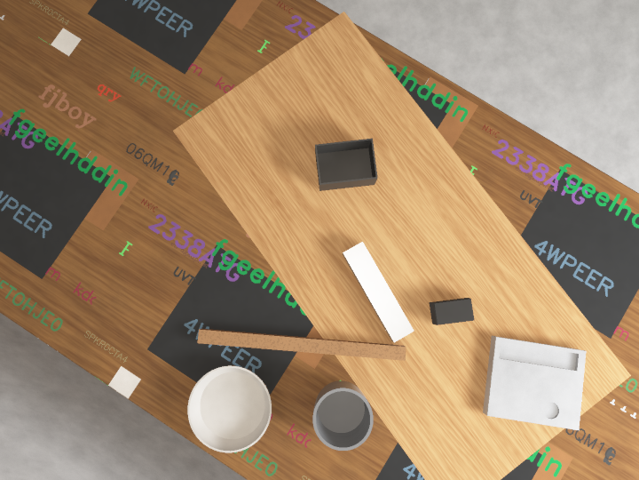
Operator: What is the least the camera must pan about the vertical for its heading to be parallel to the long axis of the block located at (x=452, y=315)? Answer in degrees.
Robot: 84°
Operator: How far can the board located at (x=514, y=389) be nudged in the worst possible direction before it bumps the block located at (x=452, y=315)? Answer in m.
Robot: 0.037 m
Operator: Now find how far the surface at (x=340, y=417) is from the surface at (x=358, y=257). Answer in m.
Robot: 0.209 m
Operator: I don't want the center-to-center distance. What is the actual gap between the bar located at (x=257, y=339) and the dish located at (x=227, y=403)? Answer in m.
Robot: 0.024 m
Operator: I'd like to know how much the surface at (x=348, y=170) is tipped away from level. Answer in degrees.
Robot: 0°
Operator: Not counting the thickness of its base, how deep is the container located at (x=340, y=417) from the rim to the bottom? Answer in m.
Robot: 0.053 m
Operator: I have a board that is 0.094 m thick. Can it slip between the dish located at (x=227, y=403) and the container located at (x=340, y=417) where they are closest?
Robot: No
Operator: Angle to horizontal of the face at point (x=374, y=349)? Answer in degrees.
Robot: 1°
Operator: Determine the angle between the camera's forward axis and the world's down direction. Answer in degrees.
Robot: 6°
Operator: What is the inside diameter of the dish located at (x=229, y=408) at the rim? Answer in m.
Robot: 0.102 m
